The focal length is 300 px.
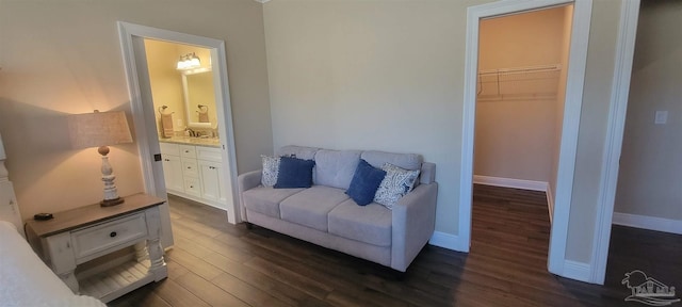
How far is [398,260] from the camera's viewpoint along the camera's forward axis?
7.13ft

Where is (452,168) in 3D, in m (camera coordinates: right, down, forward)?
(0.96, 0.13, 2.58)

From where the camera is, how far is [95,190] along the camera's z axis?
2344 millimetres

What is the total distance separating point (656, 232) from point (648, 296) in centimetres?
135

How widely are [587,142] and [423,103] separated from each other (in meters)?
1.18

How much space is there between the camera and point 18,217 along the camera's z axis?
191 centimetres

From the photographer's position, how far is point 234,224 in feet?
11.2

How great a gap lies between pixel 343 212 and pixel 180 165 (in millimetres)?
2969

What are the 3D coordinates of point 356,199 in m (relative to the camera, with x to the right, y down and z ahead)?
(0.13, 0.40, 2.56)

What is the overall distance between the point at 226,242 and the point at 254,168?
3.11 feet

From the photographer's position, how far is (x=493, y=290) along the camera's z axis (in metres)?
2.10

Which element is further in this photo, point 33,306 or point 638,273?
point 638,273

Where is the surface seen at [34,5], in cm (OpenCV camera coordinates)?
(-205, -99, 200)

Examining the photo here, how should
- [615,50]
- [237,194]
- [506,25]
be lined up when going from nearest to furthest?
[615,50]
[237,194]
[506,25]

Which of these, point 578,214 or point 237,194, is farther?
point 237,194

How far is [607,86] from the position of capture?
6.21ft

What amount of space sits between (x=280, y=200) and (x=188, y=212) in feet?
5.69

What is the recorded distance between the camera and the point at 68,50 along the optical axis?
216cm

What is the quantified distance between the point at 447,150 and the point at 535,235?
4.29ft

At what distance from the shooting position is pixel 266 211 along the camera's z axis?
9.47 ft

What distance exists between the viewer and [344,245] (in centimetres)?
244

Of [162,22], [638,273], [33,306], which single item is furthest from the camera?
[162,22]

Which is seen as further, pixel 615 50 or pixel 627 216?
pixel 627 216
